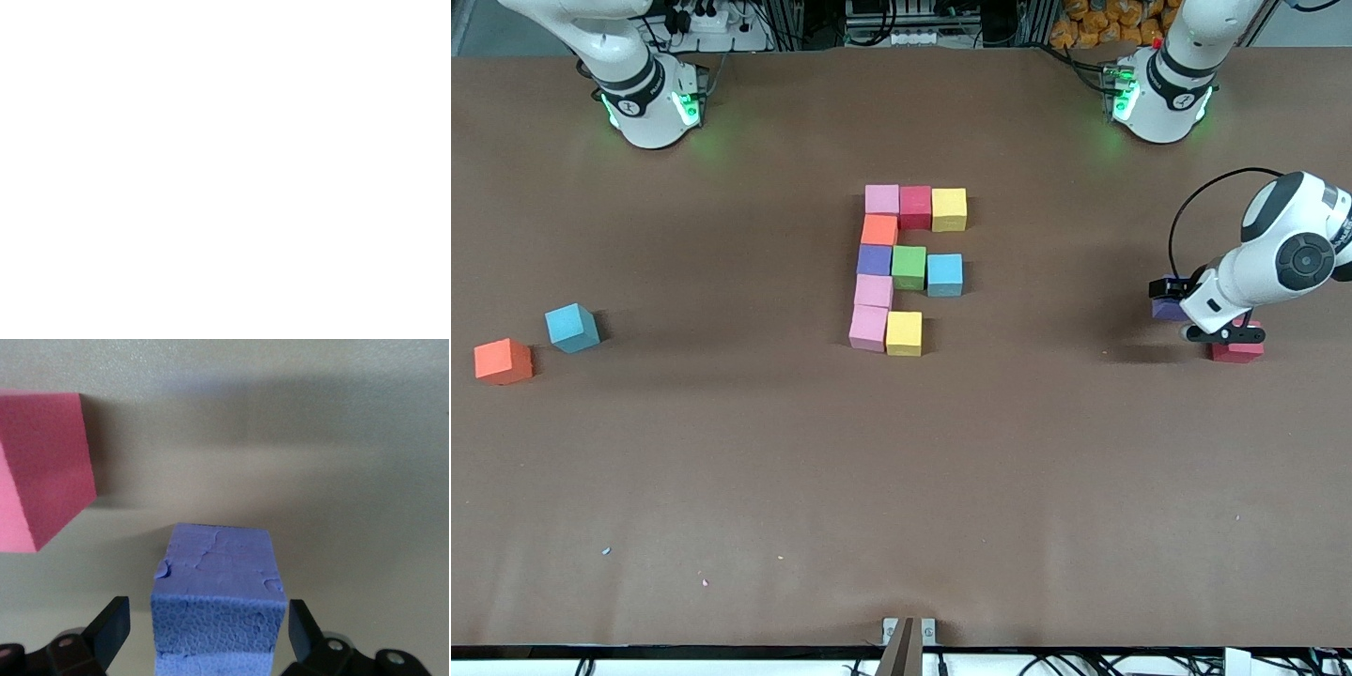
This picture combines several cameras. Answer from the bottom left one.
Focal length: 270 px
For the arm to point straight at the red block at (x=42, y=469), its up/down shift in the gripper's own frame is 8.4 centimetres up.
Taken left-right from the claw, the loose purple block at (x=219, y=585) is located 0.7 centimetres right.
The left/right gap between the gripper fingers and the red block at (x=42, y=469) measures 6.6 centimetres left.
